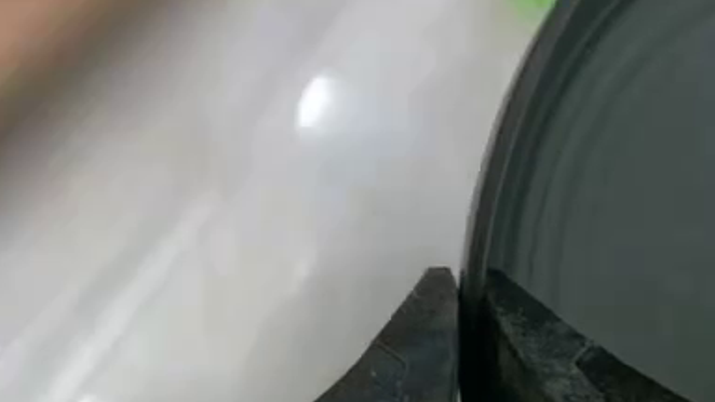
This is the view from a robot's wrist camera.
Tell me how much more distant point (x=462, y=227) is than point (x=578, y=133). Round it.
13 centimetres
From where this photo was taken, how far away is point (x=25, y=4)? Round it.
19 centimetres
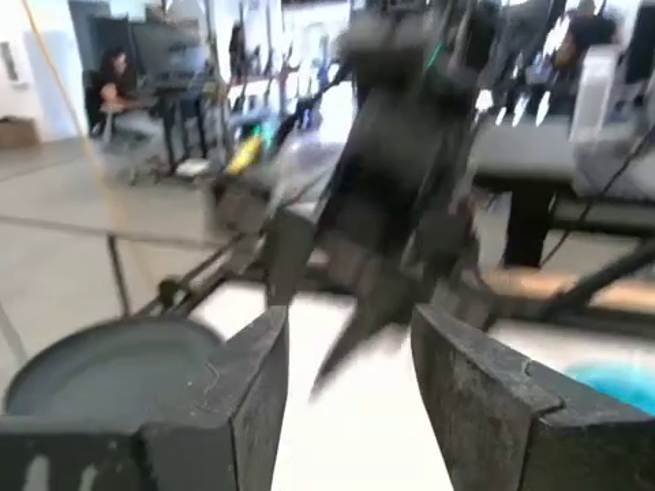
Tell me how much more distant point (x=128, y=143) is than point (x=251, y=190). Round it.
409 centimetres
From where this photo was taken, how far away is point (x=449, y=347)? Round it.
8 centimetres
